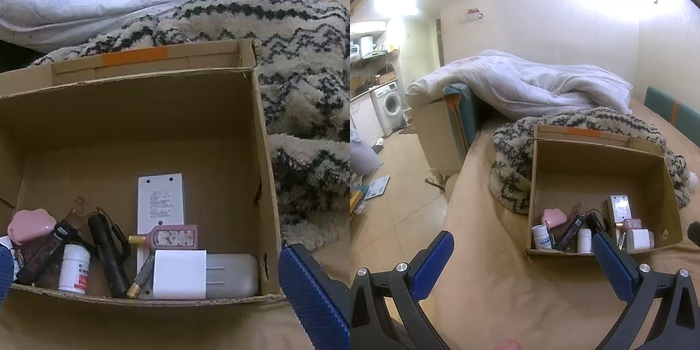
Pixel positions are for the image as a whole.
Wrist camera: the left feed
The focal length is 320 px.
[request] Find out if the white pill bottle near (x=74, y=268) is farther than 0.7 m from the camera
[reply] no
[request] Find out if the patterned shaggy blanket near (x=322, y=87) is farther than 0.6 m from the camera
[reply] no
[request] Find out if the white charger plug near (x=181, y=275) is farther than 0.1 m from the camera
[reply] yes
[request] Find out if the white power strip near (x=159, y=204) is farther than 0.55 m from the camera
[reply] no
[request] Find out if the pink shell-shaped case near (x=30, y=225) is farther than 0.21 m from the camera
[reply] yes
[request] Find out if the cardboard box near (x=120, y=128) is farther than 0.72 m from the camera
[reply] no
[request] At what distance from the camera does the spot at pixel (x=91, y=58) appear?
[reply] 0.447 m
